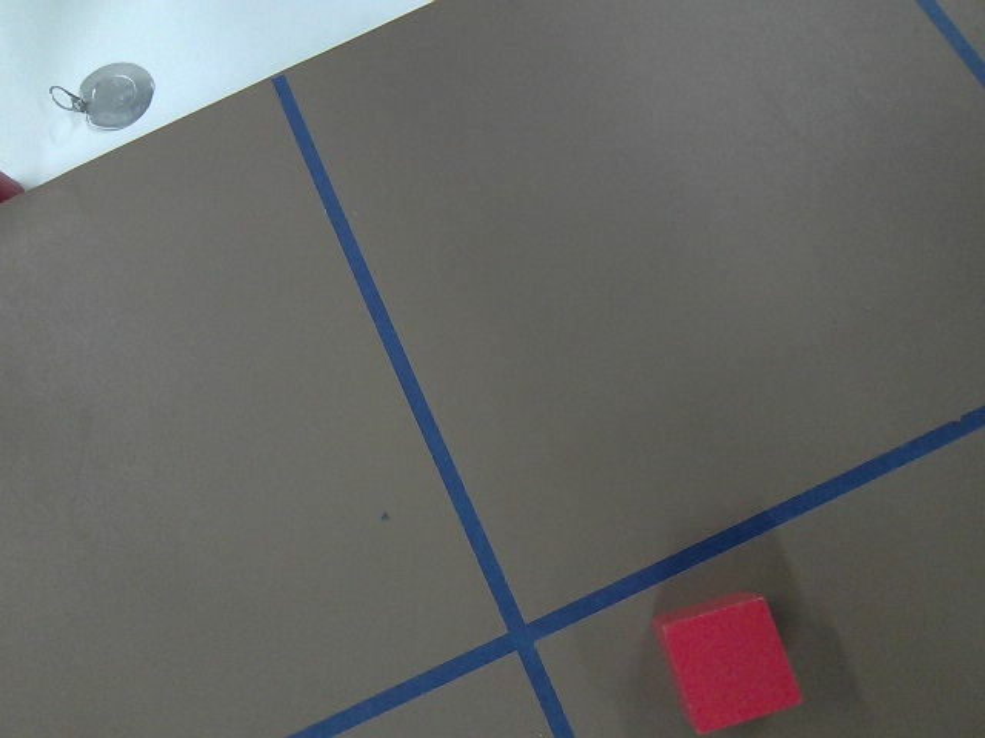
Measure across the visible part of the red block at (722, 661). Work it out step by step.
Physical size: about 5.1 cm
Edge pixels: (676, 679), (778, 641)
Apparent size = sqrt((778 - 676)^2 + (679 - 641)^2) = 109 px
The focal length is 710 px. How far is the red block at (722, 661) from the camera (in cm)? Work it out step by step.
Distance from the camera = focal length * physical size / apparent size = 710 * 5.1 / 109 = 33.2 cm
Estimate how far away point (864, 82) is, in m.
0.449
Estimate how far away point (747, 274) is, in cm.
42.8
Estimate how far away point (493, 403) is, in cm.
42.6
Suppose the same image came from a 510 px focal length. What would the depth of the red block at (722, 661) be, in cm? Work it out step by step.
Distance from the camera = focal length * physical size / apparent size = 510 * 5.1 / 109 = 23.9 cm
